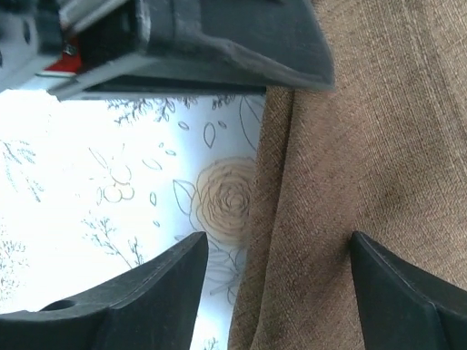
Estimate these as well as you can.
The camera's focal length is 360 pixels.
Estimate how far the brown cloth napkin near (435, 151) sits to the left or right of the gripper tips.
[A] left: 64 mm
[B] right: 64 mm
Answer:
[B] right: 64 mm
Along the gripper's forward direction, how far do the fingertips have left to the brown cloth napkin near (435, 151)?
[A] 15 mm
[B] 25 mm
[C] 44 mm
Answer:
[B] 25 mm
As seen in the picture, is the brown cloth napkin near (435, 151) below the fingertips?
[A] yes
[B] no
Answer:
[B] no
